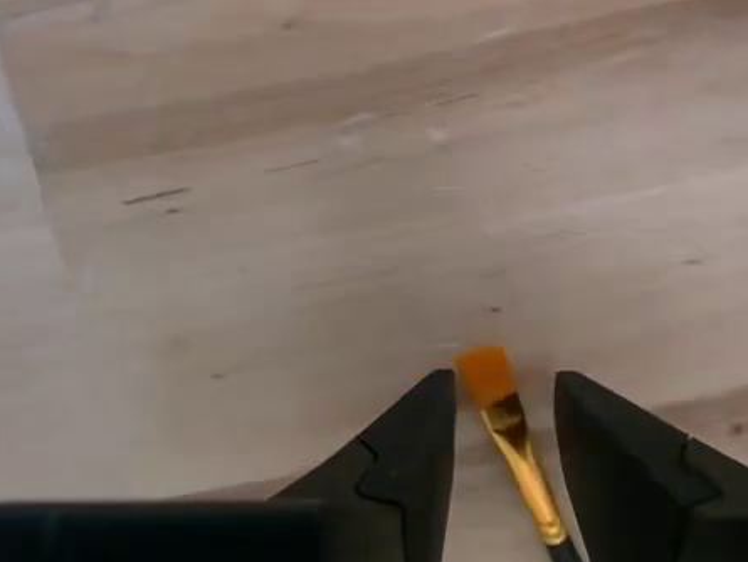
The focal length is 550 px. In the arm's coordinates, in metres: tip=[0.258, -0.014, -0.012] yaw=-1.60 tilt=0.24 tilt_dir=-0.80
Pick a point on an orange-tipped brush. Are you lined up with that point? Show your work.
Orange-tipped brush: pixel (513, 438)
Spot straight below the gripper: (506, 398)
Error right in the picture ≈ 0.002 m
Error up in the picture ≈ -0.009 m
Picture right, in the arm's axes = (cos(yaw), sin(yaw)) = (cos(-1.60), sin(-1.60)) = (-0.029, -1.000)
Picture up, in the arm's axes = (-sin(yaw), cos(yaw)) = (1.000, -0.029)
Move = error right · picture right + error up · picture up = 0.002 · (-0.029, -1.000) + (-0.009) · (1.000, -0.029) = (-0.009, -0.002) m
New position = tip + move = (0.258, -0.014) + (-0.009, -0.002) = (0.249, -0.016) m
Distance to move = √((-0.009)² + (-0.002)²) = 0.009 m
Lined up (within 0.02 m)? 0.009 < 0.02, so yes
